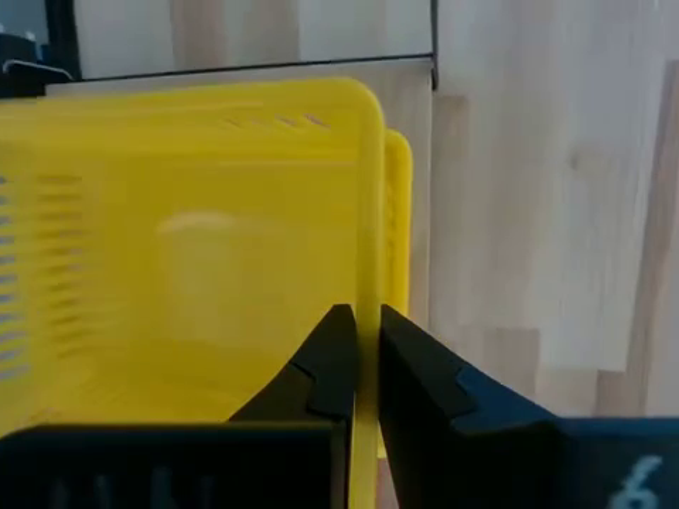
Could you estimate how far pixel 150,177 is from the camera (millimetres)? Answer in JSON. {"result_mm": 181}
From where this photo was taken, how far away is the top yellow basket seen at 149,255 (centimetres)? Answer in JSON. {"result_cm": 18.8}
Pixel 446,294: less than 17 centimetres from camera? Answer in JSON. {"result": false}
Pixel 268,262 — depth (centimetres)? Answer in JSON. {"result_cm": 18.0}
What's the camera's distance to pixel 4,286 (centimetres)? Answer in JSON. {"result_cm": 16.2}
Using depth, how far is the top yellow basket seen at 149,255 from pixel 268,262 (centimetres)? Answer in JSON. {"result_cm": 5.2}
